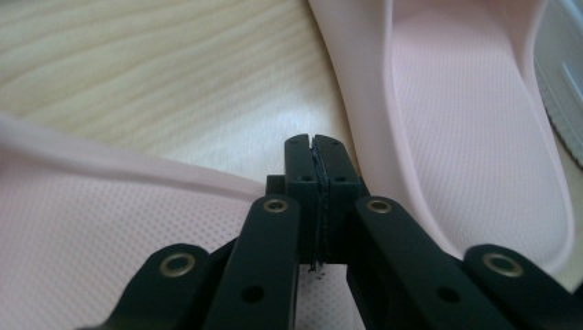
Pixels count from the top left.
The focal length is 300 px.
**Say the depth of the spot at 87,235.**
9.8 centimeters

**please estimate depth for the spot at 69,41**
13.7 centimeters

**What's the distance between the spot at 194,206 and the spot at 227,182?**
1.8 centimeters

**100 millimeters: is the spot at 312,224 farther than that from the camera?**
no

